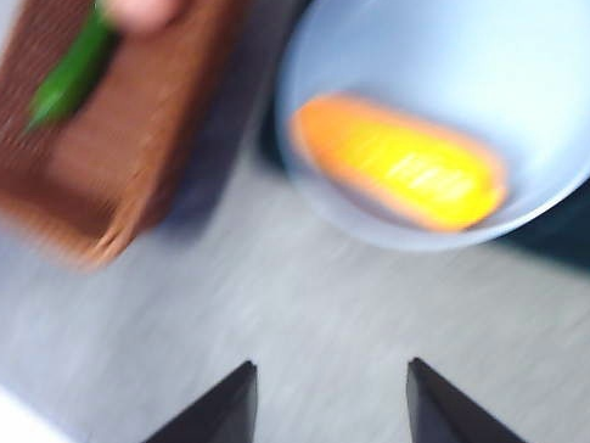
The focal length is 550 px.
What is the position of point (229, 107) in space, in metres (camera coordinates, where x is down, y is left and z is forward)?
(-0.086, 0.049, 0.425)

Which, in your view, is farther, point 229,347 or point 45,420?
point 45,420

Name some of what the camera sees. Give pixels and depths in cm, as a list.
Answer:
- corn (400,177): 29.6 cm
- plate (467,40): 33.5 cm
- basket (116,125): 46.7 cm

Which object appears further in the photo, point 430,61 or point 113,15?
point 113,15

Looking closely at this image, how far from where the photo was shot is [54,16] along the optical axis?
1.526ft

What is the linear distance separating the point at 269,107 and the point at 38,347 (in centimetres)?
28.1

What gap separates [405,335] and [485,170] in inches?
4.25

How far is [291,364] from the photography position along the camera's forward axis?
35.8cm

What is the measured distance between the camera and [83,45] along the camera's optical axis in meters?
0.471

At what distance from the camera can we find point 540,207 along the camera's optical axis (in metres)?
0.269

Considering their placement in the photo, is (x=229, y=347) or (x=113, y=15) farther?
(x=113, y=15)

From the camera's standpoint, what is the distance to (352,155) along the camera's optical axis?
31.7cm

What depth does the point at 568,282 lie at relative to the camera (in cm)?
28.9

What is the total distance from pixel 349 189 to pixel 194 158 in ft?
0.480

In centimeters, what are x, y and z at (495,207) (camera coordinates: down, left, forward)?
(-0.8, -11.0, 29.5)

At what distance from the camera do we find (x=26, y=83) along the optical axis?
468 mm

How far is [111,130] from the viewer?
469mm

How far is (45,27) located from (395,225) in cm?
33.7
